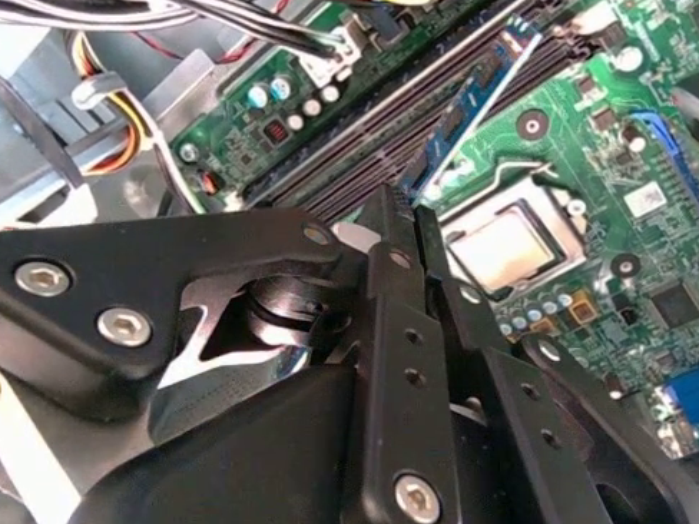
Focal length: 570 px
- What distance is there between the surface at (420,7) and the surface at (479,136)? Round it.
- Approximately 5 centimeters
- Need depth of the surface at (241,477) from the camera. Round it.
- Approximately 7 centimeters
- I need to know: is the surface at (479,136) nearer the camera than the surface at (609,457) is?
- No
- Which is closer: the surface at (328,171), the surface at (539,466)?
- The surface at (539,466)
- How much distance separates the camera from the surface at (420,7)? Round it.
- Approximately 20 centimeters
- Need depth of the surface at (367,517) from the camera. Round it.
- Approximately 6 centimeters
